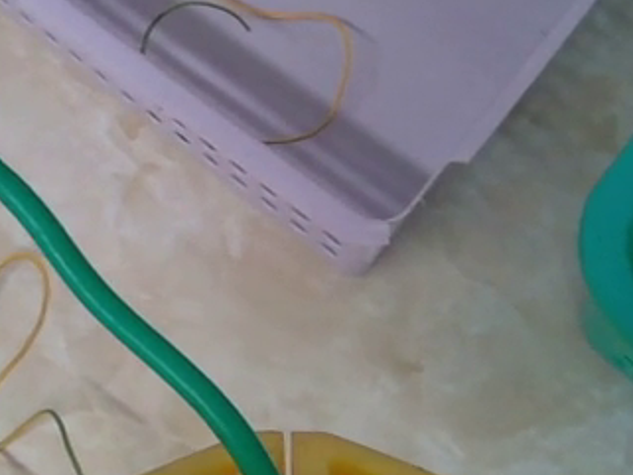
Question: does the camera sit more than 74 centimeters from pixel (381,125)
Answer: nope

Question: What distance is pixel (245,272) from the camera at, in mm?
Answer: 318 millimeters from the camera.

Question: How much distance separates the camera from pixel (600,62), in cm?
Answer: Looks like 36.7 centimeters.

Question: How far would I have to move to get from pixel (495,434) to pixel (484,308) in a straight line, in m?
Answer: It comes to 0.049 meters.

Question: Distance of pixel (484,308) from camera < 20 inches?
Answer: yep

